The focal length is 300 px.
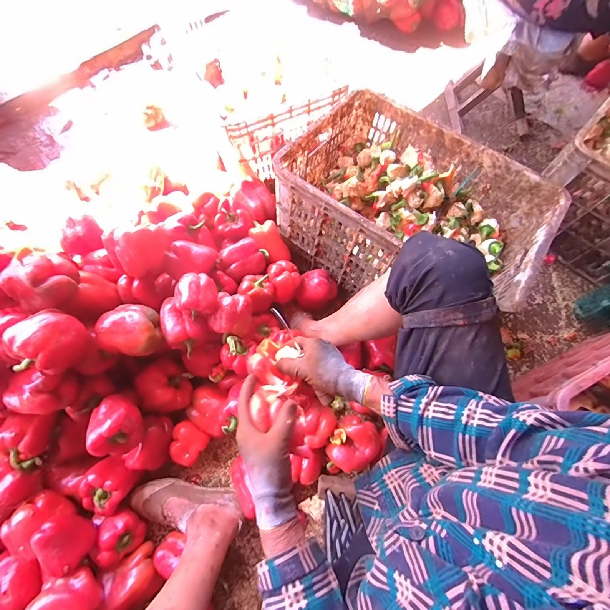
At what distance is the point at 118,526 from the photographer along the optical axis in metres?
0.572

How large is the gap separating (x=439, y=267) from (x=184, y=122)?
107.8 centimetres

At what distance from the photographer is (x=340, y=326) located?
0.604m

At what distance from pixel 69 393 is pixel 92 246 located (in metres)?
0.295

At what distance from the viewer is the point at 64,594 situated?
493 mm

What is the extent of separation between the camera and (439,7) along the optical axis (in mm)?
1170

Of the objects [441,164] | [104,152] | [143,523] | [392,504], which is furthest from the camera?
[104,152]

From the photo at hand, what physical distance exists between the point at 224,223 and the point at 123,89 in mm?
938

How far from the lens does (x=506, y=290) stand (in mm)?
565

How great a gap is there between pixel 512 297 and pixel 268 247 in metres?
0.502

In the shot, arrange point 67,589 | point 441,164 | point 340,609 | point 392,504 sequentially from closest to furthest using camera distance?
1. point 340,609
2. point 392,504
3. point 67,589
4. point 441,164

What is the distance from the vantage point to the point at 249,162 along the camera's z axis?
85.0 centimetres

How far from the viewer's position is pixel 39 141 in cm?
106.1

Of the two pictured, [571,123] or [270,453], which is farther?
[571,123]

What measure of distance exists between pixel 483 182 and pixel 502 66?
37.4cm

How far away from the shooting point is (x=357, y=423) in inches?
25.65

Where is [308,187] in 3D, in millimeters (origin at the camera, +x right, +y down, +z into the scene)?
(7, -219, 565)

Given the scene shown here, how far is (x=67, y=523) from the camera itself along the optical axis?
1.763ft

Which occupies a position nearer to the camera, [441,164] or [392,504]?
[392,504]

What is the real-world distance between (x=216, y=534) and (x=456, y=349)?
531 mm

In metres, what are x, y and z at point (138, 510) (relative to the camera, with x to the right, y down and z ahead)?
(-0.341, 0.421, 0.622)

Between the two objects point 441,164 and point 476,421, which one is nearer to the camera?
point 476,421

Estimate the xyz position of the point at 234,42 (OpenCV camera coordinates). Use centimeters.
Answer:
(-22.6, -84.9, 97.9)
